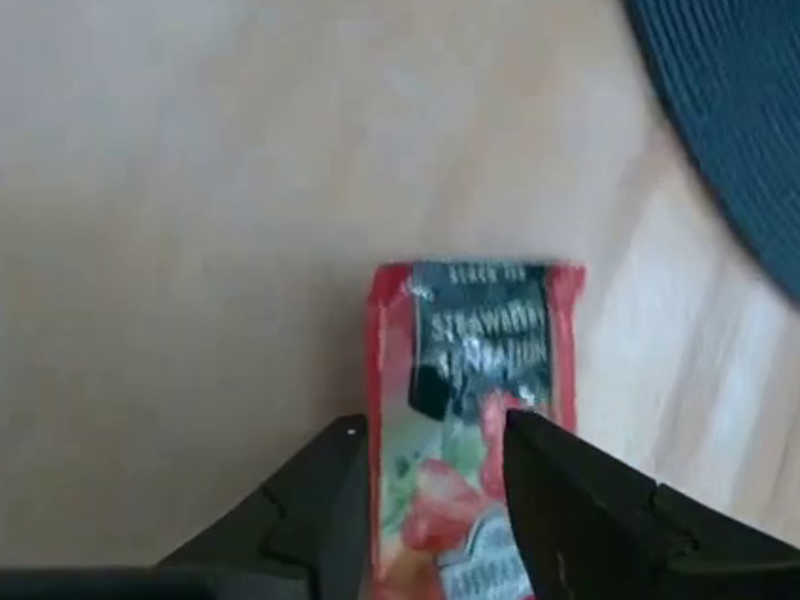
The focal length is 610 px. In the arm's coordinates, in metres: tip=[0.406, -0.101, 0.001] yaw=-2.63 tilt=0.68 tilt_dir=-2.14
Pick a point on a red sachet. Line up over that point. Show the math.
Red sachet: pixel (470, 321)
Spot straight below the gripper: (429, 426)
Gap right in the image ≈ 0.006 m
Gap up in the image ≈ 0.019 m
Image right, in the arm's axes = (cos(yaw), sin(yaw)) = (cos(-2.63), sin(-2.63)) = (-0.872, -0.490)
Image up, in the arm's axes = (-sin(yaw), cos(yaw)) = (0.490, -0.872)
Move = gap right * image right + gap up * image up = 0.006 * (-0.872, -0.490) + 0.019 * (0.490, -0.872) = (0.004, -0.020) m
New position = tip + move = (0.406, -0.101) + (0.004, -0.020) = (0.410, -0.121) m
Distance to move = sqrt(0.004^2 + (-0.020)^2) = 0.02040 m
Lined up to begin with (within 0.02 m)? 0.02040 >= 0.02, so no
